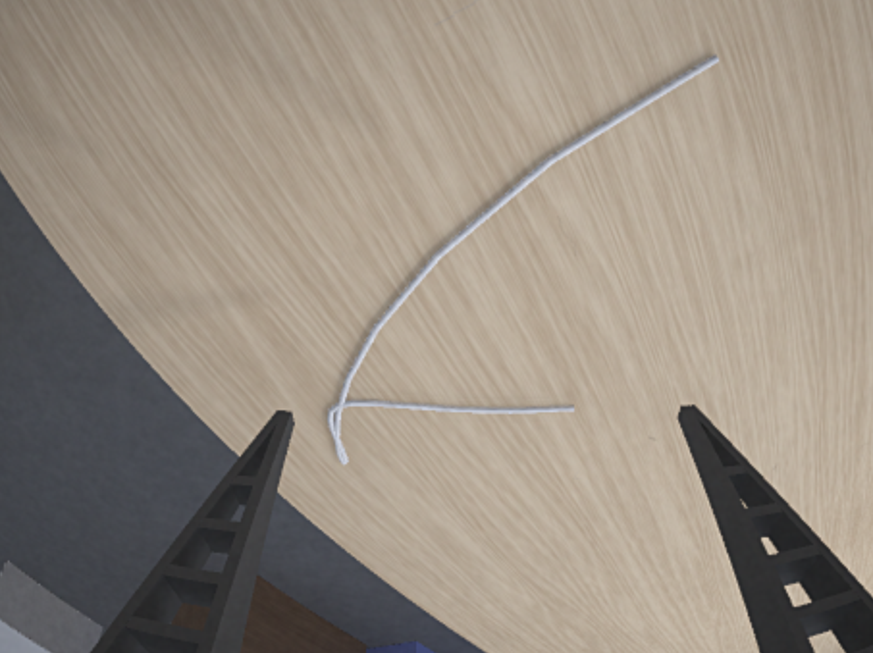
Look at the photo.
the spot at (848, 413) separation from fingertips (millimeters) = 287
TCP line-up move for the spot at (338, 114) (millimeters; use signs: + is right and down) = -50, -61
the spot at (307, 365) horizontal offset from tool tip (millimeters; count right as positive) = -77
